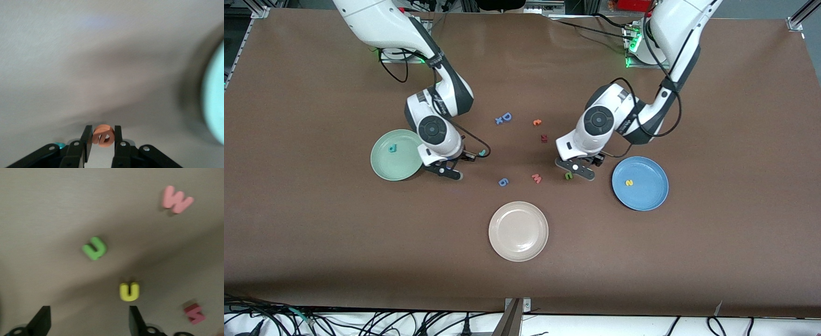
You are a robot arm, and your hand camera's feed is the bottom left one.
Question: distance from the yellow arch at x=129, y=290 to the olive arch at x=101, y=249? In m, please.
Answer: My estimate is 0.071m.

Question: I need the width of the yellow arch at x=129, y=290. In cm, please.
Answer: Probably around 2.6cm.

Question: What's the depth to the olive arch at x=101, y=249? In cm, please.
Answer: About 19.7cm.

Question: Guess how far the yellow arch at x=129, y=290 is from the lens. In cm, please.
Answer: The depth is 21.7cm.

